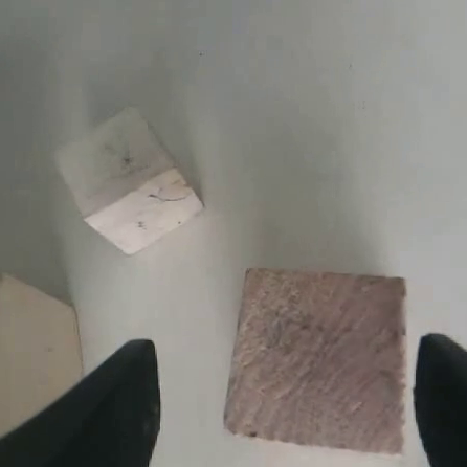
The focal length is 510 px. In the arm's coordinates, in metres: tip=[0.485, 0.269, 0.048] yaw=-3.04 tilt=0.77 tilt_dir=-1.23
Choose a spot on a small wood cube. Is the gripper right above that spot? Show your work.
Small wood cube: at (132, 194)
Spot straight below the gripper: (306, 388)
Offset right in the image ≈ -0.072 m
Offset up in the image ≈ 0.076 m
Image right, in the arm's axes = (cos(yaw), sin(yaw)) = (cos(-3.04), sin(-3.04)) = (-0.995, -0.101)
Image up, in the arm's axes = (-sin(yaw), cos(yaw)) = (0.101, -0.995)
Move = offset right × image right + offset up × image up = -0.072 × (-0.995, -0.101) + 0.076 × (0.101, -0.995) = (0.079, -0.068) m
Target = tip + move = (0.485, 0.269) + (0.079, -0.068) = (0.564, 0.201) m
Length of the move = √(0.079² + (-0.068)²) = 0.104 m
Lined up (within 0.02 m)? 0.104 ≥ 0.02, so no
